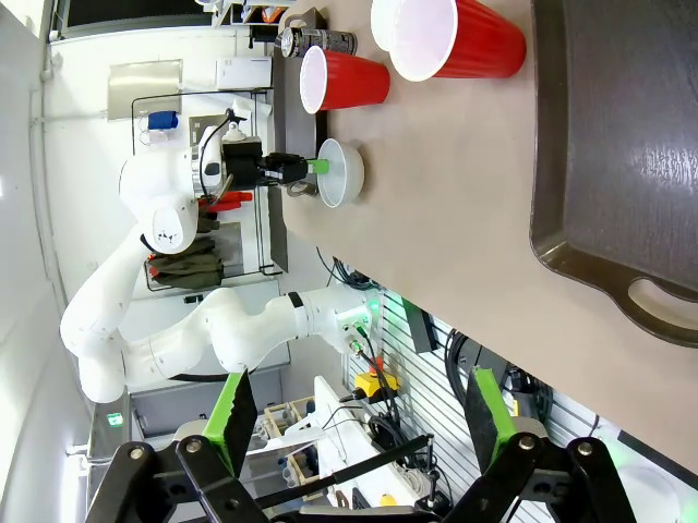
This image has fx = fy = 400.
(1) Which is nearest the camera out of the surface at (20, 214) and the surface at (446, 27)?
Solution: surface at (446, 27)
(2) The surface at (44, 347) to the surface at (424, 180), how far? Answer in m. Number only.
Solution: 3.899
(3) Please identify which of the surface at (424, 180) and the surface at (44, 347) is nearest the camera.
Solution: surface at (424, 180)
